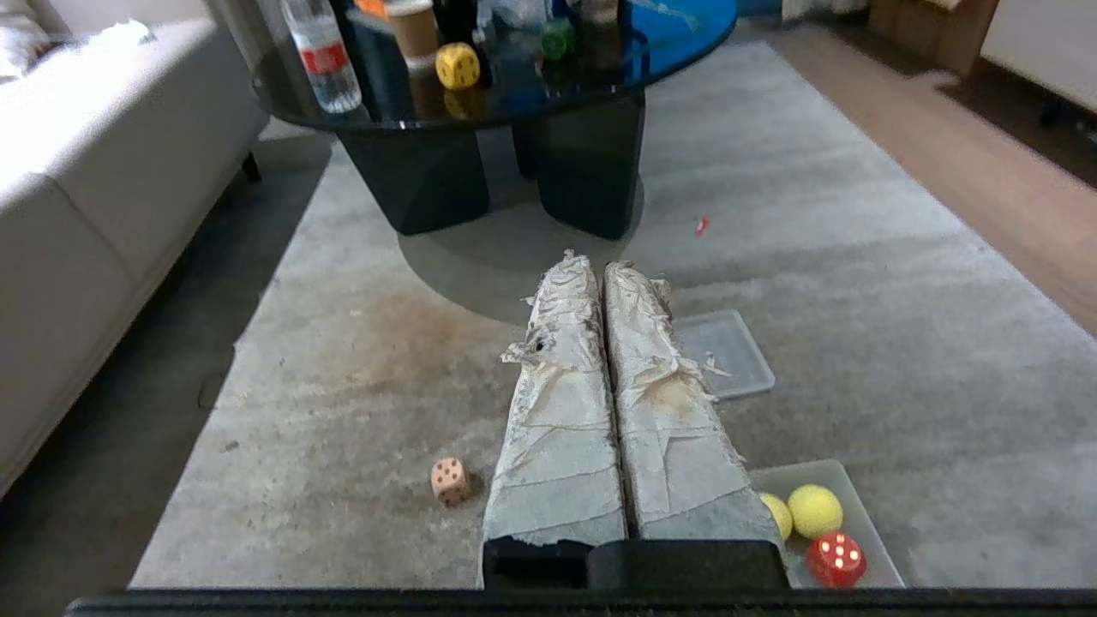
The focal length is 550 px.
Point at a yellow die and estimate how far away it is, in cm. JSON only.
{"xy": [458, 62], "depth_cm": 82.7}
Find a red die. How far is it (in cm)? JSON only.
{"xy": [836, 558], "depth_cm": 64.9}
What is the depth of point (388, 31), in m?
1.150
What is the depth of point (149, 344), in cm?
117.7
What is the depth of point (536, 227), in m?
1.310
